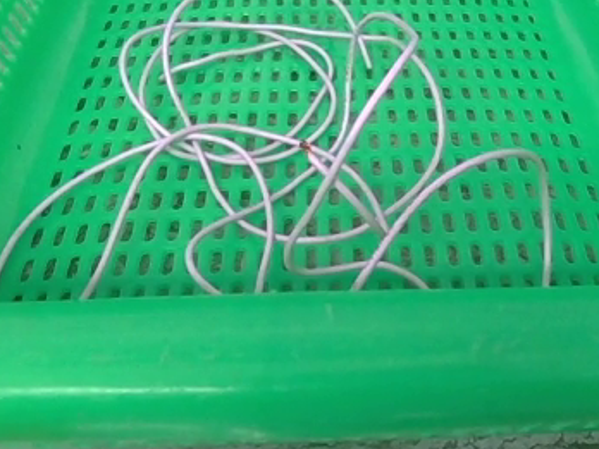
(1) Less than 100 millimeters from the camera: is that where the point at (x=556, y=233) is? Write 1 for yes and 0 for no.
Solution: 0
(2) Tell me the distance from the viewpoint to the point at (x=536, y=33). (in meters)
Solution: About 0.253 meters.
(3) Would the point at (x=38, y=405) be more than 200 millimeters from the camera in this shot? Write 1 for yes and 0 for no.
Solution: 0
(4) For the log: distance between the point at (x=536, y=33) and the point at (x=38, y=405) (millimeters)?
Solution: About 238 millimeters.
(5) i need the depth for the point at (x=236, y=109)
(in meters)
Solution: About 0.231 meters.
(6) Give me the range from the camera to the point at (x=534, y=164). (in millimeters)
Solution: About 206 millimeters.
